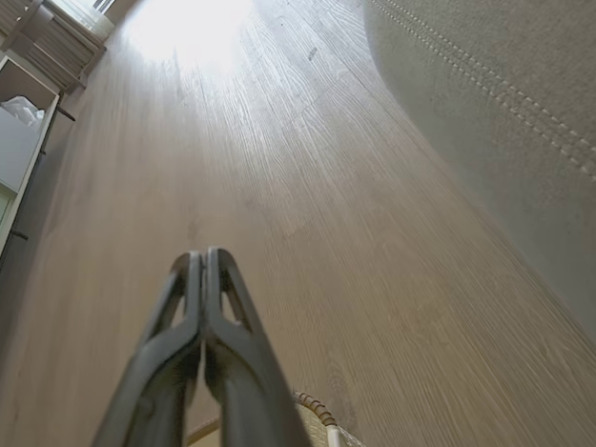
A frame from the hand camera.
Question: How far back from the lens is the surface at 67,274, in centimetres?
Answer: 142.2 centimetres.

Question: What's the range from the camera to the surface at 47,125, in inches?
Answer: 86.5 inches.

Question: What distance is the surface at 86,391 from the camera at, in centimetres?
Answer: 100.2 centimetres.

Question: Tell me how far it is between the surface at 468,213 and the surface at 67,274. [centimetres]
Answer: 123.0 centimetres.

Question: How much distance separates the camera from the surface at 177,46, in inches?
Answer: 75.0 inches.

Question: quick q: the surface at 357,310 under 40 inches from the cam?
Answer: Yes.

